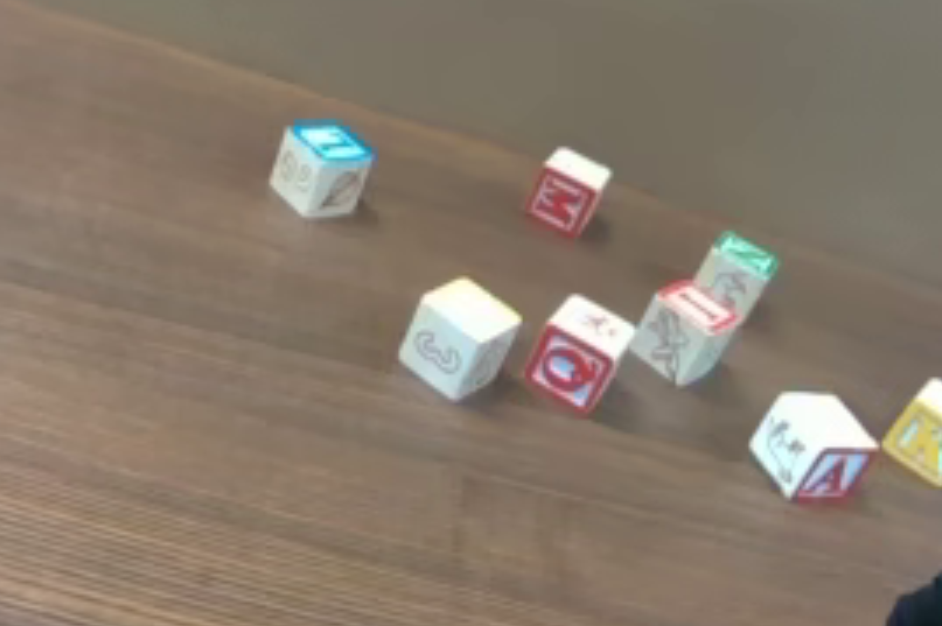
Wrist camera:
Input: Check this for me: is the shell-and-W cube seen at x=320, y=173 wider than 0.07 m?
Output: no
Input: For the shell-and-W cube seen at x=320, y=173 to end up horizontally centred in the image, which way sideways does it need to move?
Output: right
